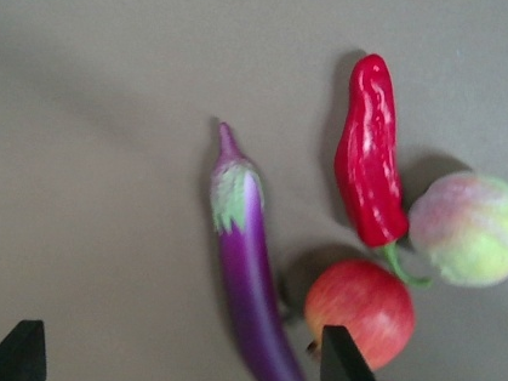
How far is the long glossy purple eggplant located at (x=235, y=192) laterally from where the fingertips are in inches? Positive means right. +1.0
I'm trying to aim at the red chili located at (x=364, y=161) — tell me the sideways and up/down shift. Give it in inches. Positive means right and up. +4.5, +2.2
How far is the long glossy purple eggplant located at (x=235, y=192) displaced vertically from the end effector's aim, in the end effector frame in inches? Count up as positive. +1.4
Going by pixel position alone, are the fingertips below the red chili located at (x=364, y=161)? yes
